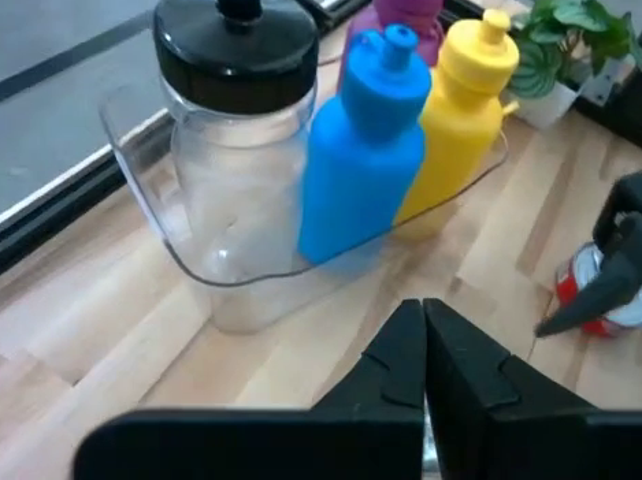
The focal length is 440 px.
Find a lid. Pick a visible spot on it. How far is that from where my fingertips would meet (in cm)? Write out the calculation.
Where the fingertips would meet: at (424, 315), depth ≈ 11.0 cm
Lid: at (237, 36), depth ≈ 17.2 cm
Ahead = object depth - fingertip depth = 17.2 - 11.0 = 6.2 cm
Right of the fingertips ≈ -6.7 cm
Down from the fingertips ≈ -9.8 cm
Distance = √(ahead² + right² + down²) = √(6.2² + (-6.7)² + (-9.8)²) = 13.4 cm
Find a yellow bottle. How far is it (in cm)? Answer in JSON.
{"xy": [478, 60], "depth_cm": 25.9}
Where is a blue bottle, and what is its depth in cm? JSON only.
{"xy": [366, 152], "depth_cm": 25.5}
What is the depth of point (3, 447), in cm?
25.4
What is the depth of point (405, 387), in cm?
6.4
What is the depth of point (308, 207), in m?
0.30
